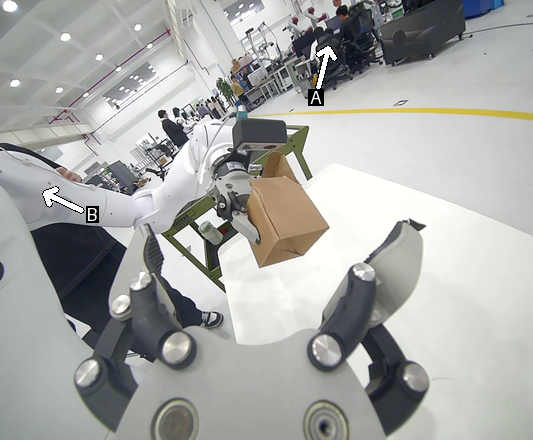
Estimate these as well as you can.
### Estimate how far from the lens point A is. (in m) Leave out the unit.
3.40

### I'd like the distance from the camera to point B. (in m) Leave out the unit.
0.34

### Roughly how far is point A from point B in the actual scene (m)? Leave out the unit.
4.46

